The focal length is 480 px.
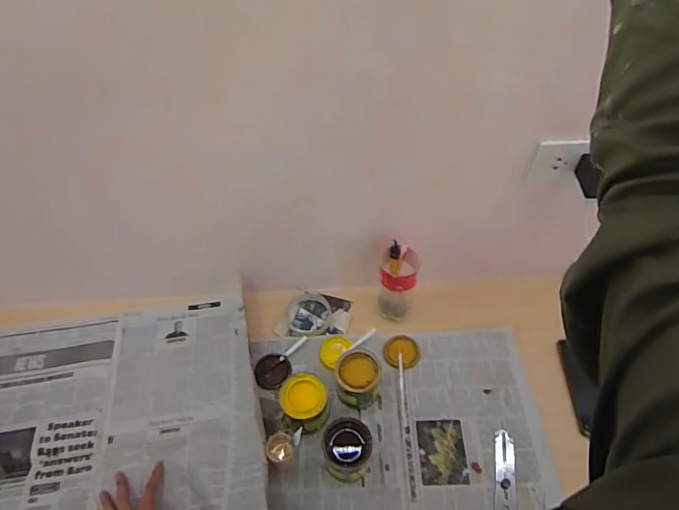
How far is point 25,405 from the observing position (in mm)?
814

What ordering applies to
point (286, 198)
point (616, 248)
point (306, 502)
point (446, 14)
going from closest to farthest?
point (616, 248) → point (446, 14) → point (306, 502) → point (286, 198)

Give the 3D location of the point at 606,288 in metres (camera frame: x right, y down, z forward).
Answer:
(0.160, 0.020, 0.288)

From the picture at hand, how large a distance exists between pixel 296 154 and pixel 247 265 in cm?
23.9

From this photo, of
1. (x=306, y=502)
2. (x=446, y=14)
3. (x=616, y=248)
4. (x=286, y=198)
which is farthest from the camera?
(x=286, y=198)

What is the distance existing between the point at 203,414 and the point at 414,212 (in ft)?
1.581

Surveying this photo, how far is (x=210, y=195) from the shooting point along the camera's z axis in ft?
2.431

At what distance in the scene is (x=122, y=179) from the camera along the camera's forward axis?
2.378ft

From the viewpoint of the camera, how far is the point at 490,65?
0.600 metres

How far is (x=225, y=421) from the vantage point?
0.764 m

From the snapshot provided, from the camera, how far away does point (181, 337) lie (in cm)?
88.0

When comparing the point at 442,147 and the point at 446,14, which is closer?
the point at 446,14

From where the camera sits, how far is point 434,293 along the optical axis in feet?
2.827

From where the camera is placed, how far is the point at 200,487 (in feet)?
2.324

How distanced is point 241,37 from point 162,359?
565 millimetres

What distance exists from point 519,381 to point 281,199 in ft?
1.675

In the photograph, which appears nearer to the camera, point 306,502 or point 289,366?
point 306,502

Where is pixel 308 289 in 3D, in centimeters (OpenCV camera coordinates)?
(-5.8, 6.5, 90.7)

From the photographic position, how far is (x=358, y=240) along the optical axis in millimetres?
848

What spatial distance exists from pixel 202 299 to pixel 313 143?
0.421m

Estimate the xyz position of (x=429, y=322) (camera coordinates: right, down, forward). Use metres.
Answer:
(0.165, 0.124, 0.880)

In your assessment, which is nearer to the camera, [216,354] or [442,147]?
[442,147]

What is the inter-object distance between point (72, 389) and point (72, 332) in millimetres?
130
